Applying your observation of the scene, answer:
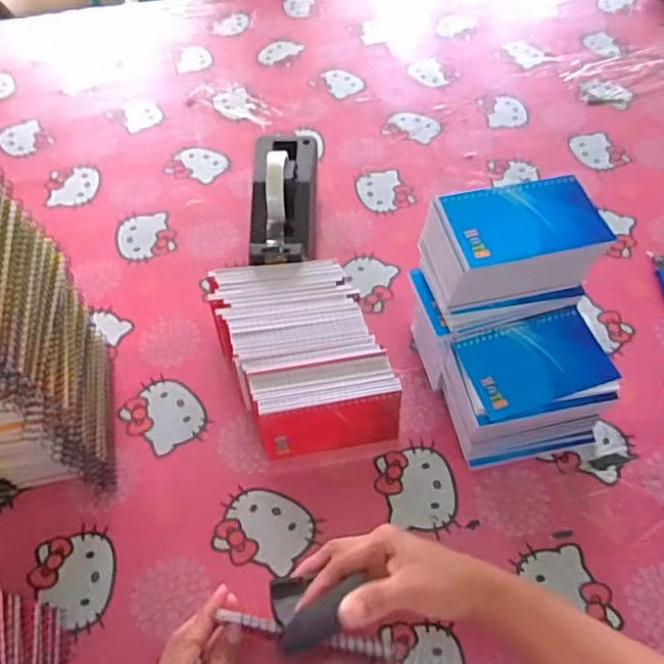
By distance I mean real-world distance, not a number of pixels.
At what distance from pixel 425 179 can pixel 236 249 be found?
280 millimetres

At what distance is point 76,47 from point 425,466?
3.070 ft

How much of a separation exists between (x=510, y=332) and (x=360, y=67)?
1.957 feet

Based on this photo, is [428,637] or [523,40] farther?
[523,40]

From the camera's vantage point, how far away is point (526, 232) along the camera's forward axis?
50.0cm

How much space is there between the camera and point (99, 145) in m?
0.854

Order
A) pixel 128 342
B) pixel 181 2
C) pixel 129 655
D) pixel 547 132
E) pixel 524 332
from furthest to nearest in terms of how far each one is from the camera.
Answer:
pixel 181 2 > pixel 547 132 > pixel 128 342 > pixel 524 332 > pixel 129 655

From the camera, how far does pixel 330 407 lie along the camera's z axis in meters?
0.553

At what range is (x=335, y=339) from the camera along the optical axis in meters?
0.583

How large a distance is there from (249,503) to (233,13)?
89.0cm

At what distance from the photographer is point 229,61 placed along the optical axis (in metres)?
0.974

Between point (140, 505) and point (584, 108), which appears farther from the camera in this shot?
point (584, 108)

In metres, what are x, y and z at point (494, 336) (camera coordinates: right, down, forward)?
(0.152, 0.003, 0.563)

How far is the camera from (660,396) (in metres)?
0.631

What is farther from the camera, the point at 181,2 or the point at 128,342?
the point at 181,2

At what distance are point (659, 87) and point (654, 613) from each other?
2.578 feet

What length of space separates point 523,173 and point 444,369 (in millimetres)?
371

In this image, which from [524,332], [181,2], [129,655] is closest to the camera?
[129,655]

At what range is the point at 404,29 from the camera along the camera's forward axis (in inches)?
40.17

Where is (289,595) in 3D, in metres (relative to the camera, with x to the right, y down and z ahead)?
(-0.031, 0.193, 0.453)

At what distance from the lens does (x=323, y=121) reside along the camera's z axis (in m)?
0.885

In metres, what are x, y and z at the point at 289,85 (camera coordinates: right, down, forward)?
(-0.068, -0.395, 0.933)

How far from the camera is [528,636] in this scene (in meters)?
0.403
